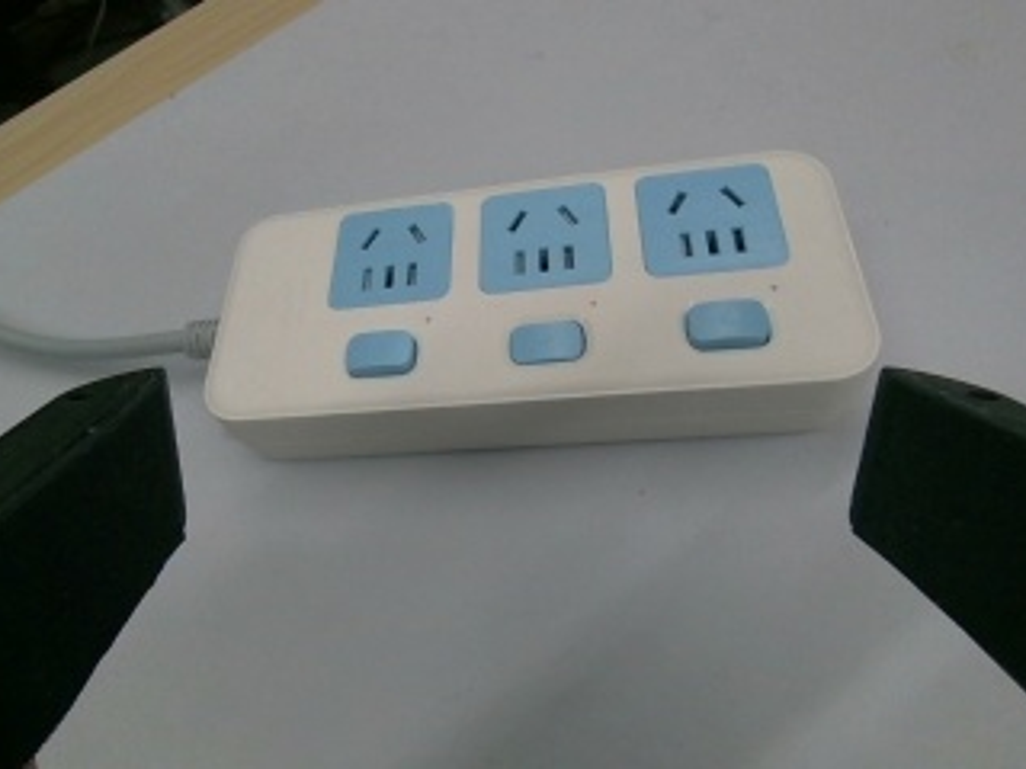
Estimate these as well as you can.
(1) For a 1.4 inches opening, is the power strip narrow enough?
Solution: nope
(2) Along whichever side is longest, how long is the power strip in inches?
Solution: 6.5 inches
